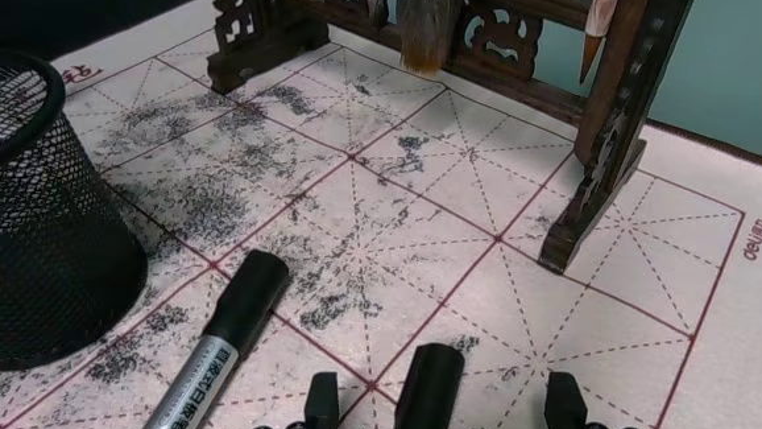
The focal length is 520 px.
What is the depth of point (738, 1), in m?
0.279
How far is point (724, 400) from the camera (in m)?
0.205
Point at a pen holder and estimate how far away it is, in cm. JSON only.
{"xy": [71, 258], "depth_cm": 19.6}
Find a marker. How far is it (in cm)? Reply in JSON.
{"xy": [247, 302], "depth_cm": 21.5}
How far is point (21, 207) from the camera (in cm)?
17.1
